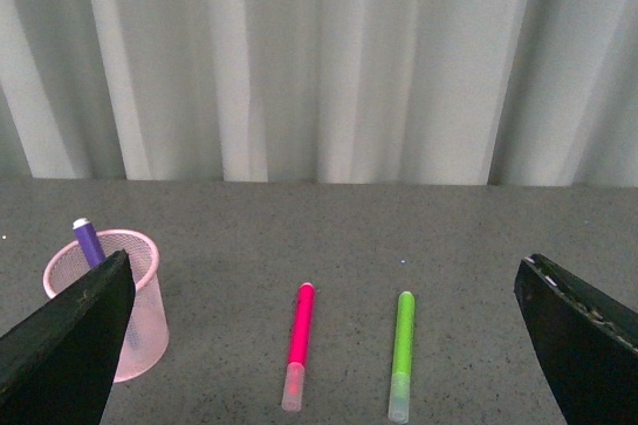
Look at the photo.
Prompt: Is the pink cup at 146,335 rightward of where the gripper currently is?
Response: no

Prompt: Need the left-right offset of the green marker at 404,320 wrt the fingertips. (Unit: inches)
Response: That's 4.2 in to the right.

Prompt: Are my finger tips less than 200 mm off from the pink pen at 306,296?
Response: no

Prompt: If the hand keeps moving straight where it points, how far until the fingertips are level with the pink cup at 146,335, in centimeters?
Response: About 17.6 cm, forward only.

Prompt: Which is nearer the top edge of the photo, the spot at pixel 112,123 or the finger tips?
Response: The spot at pixel 112,123 is closer to the top edge than the finger tips.

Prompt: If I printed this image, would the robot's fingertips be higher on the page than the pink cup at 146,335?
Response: Yes.

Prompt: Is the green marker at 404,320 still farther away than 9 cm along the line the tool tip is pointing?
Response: yes

